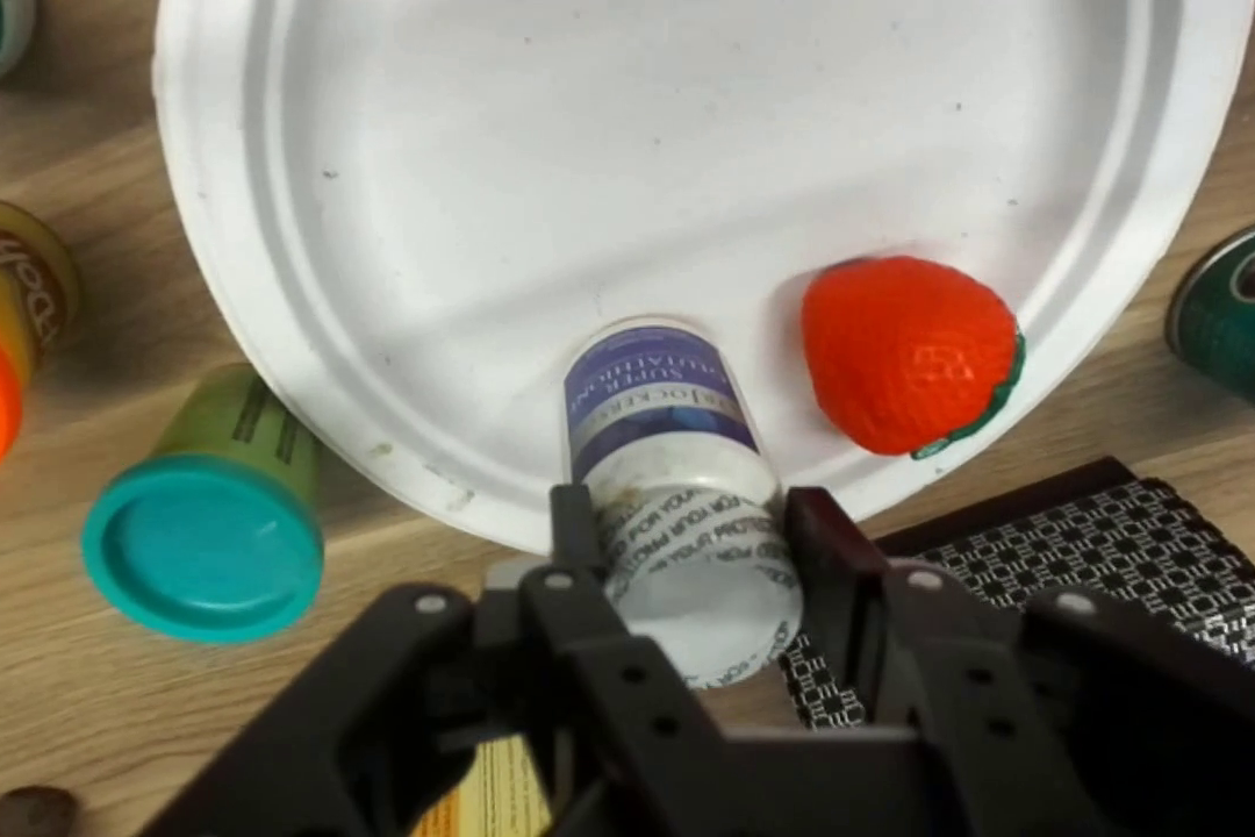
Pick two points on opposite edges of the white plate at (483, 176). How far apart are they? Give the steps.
Real size ≈ 21.6 cm
Opposite edges: (206, 276), (1144, 276)
Size in the image = 1144 - 206 = 938 px
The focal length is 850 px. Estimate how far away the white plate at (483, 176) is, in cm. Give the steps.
Depth = focal length · real size / size in the image = 850 · 21.6 / 938 = 19.6 cm
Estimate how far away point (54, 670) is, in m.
0.284
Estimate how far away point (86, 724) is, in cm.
30.0
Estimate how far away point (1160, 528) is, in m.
0.224
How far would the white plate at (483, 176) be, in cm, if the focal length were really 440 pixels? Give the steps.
Depth = focal length · real size / size in the image = 440 · 21.6 / 938 = 10.1 cm
